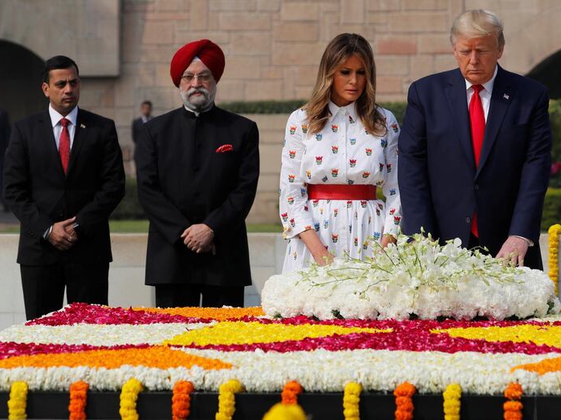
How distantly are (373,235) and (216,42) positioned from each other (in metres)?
22.9

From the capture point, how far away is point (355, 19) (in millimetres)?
33222

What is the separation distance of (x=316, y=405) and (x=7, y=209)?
93.6 ft

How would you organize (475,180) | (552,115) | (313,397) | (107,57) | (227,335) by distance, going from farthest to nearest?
(107,57), (552,115), (475,180), (227,335), (313,397)

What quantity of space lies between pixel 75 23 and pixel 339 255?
23284 mm

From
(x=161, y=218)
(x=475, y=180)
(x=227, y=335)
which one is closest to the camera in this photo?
(x=227, y=335)

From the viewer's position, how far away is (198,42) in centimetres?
1180

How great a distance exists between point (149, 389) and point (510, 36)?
2627 centimetres

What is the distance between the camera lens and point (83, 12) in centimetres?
3377

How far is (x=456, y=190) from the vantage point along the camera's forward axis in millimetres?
9908

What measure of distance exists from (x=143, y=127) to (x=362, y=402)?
6.09m

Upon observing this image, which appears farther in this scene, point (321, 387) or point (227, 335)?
point (227, 335)

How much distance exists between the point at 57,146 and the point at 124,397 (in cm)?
603

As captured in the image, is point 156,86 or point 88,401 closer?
point 88,401

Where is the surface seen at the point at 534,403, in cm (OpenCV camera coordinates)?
(72, 55, 660)

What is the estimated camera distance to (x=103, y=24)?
110 ft

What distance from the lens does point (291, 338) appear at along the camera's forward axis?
8.08 meters

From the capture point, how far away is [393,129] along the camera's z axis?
11.0 meters

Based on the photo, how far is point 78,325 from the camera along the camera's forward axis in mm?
8834

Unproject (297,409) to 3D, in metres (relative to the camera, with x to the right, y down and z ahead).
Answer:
(0.03, 0.34, 3.97)

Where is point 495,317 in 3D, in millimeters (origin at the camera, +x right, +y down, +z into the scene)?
(805, 401, 8745)

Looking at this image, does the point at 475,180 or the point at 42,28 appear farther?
the point at 42,28

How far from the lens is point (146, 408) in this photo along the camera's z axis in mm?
6780
